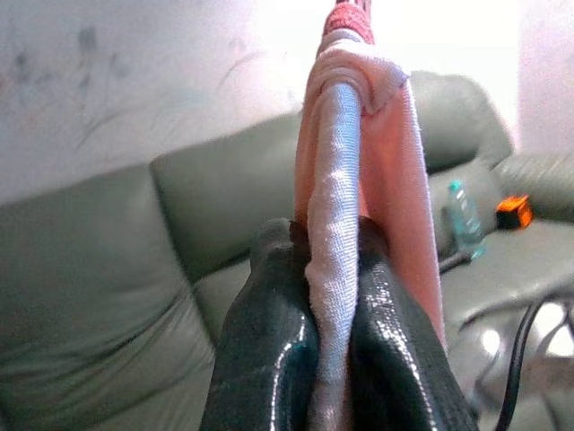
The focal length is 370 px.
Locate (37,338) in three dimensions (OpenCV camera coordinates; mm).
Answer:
(-599, 297, 852)

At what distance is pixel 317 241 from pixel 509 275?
1.043 meters

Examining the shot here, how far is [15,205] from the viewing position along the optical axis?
89.7 cm

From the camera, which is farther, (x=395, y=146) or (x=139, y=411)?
(x=139, y=411)

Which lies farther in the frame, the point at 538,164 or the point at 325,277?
the point at 538,164

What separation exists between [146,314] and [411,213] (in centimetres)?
94.5

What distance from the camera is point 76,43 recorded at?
923mm

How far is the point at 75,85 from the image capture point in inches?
37.03

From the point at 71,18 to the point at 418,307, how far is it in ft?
3.746

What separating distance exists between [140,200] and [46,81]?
384mm

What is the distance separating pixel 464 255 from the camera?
3.373 feet

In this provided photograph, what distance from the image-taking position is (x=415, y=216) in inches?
3.53

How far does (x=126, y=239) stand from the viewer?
0.907 metres

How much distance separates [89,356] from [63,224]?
1.062ft

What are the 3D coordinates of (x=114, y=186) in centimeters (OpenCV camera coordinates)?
(-45.6, -7.1, 93.9)

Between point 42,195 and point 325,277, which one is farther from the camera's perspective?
point 42,195

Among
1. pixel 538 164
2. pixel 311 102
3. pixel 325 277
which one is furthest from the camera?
pixel 538 164

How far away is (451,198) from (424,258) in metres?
1.067

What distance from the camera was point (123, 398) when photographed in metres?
0.863

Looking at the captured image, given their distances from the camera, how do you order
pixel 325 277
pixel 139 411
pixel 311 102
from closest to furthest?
pixel 325 277 → pixel 311 102 → pixel 139 411

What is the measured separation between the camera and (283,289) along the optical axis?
0.202 feet

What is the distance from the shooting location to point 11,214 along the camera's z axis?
87.7cm

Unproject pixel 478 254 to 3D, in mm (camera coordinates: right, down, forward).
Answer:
(544, 118, 1042)
